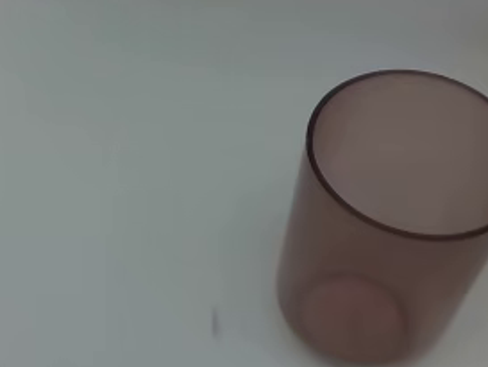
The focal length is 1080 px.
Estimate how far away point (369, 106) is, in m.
0.361
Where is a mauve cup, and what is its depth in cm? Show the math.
Position in the image: (412, 185)
Opposite edges: (304, 341), (464, 84)
Size in the image = sqrt((464 - 304)**2 + (341 - 84)**2) = 303 px
Physical size ~ 10.6 cm
Depth = focal length * physical size / size in the image = 1080 * 10.6 / 303 = 37.8 cm
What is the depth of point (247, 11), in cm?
51.6
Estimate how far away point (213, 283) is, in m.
0.426
